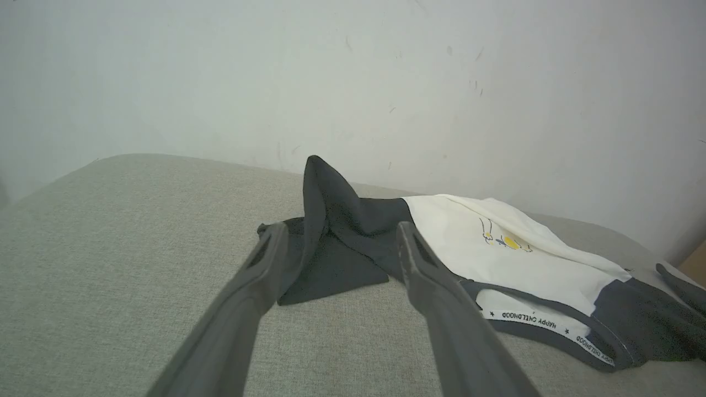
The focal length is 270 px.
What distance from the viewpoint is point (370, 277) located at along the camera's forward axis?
273mm

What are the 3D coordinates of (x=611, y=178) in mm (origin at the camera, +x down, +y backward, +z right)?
(-35, -683, 680)

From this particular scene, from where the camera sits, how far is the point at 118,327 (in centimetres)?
19.4

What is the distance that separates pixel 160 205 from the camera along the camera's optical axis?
0.328m

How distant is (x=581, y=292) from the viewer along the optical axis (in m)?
0.294

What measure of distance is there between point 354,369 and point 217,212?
23.7 centimetres

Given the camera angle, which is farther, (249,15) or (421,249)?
(249,15)

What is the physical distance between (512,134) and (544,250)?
1.140 feet

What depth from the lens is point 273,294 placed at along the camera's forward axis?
0.270ft

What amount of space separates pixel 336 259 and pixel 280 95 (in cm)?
40.6

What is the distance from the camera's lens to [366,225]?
1.056 feet

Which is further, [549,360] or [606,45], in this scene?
[606,45]

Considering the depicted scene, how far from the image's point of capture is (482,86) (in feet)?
1.857

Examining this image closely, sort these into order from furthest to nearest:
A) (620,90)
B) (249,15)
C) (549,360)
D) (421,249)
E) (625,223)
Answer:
(625,223) → (620,90) → (249,15) → (549,360) → (421,249)

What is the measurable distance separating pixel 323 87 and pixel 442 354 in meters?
0.558

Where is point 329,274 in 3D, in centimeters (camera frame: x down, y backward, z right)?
(8.1, -26.9, -2.1)

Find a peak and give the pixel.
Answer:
[323, 188]

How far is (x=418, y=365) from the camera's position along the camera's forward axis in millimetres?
210
